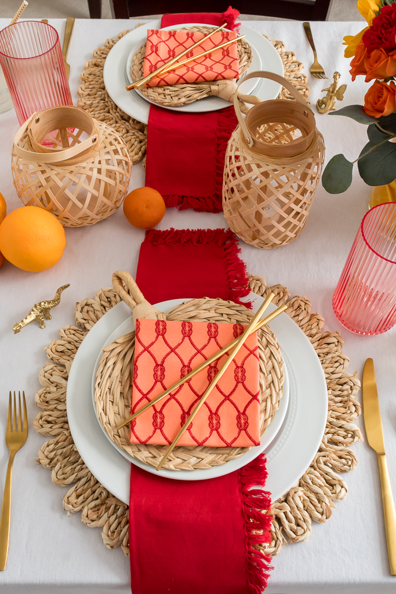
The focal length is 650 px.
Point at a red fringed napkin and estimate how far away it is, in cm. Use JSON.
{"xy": [190, 142], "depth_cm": 92.6}
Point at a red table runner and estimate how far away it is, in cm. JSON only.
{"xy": [195, 509], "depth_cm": 65.0}
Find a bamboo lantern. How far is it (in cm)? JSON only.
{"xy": [271, 169], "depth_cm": 75.7}
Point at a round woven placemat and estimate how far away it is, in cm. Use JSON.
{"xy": [282, 509], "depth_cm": 67.3}
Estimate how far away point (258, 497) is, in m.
0.655
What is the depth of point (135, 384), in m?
0.676
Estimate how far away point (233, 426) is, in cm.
65.7
